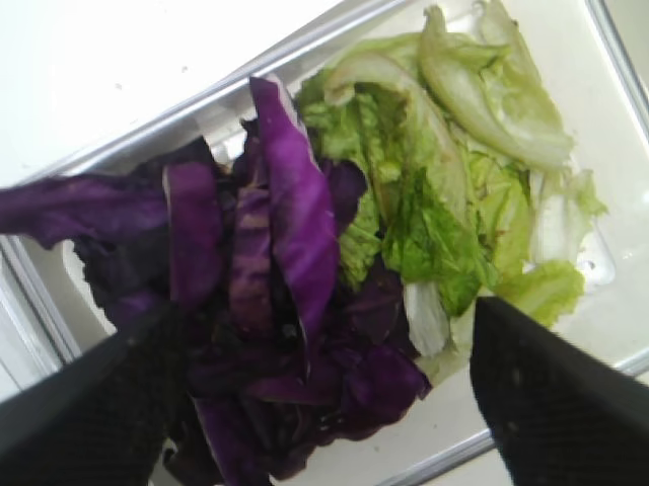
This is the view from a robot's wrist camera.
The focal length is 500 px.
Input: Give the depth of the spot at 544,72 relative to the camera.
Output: 19.2 centimetres.
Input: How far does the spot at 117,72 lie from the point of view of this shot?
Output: About 19.1 centimetres.
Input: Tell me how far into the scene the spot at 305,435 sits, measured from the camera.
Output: Looks like 17.8 centimetres.
